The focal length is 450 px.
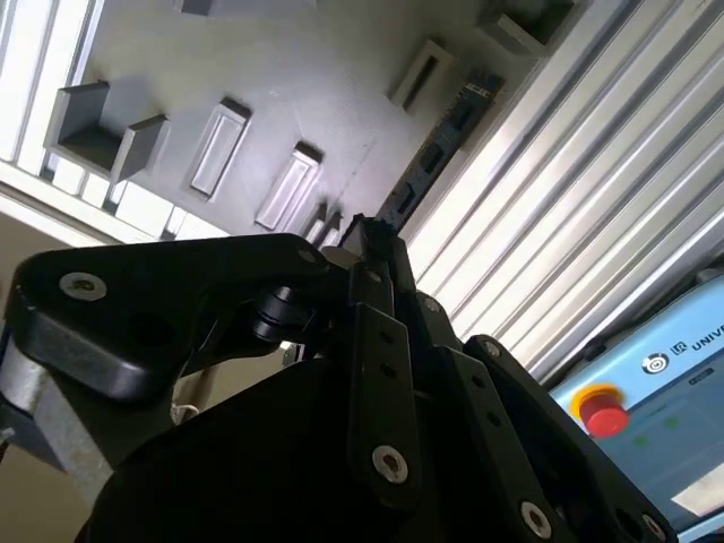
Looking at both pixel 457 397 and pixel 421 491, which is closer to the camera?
pixel 421 491

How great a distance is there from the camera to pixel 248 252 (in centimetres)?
9.8

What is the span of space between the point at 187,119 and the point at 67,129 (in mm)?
60

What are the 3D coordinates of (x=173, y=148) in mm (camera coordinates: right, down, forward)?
(-110, -71, 261)

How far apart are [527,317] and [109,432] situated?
0.31 meters

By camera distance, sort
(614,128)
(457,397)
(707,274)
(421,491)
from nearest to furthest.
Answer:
(421,491) → (457,397) → (614,128) → (707,274)

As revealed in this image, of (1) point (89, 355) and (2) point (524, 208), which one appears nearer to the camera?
(1) point (89, 355)

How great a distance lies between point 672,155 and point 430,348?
0.26 m

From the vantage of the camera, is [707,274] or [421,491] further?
[707,274]

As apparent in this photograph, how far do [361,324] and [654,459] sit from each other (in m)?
0.38

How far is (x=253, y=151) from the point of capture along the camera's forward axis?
262 mm

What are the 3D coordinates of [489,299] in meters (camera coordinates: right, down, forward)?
(0.092, 0.020, 0.319)

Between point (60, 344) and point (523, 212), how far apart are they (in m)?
0.27

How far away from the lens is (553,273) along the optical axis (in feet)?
1.01

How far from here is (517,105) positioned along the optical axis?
25.8 centimetres

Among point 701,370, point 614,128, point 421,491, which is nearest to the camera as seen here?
point 421,491

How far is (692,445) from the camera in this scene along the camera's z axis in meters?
0.35

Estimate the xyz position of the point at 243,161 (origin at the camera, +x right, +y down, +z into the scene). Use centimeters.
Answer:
(-6.9, -6.5, 26.5)

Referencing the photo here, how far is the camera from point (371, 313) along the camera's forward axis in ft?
0.32

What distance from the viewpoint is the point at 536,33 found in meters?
0.22

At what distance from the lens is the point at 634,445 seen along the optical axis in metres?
0.35

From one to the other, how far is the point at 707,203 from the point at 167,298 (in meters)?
0.33

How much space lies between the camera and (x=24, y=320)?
6.4 cm
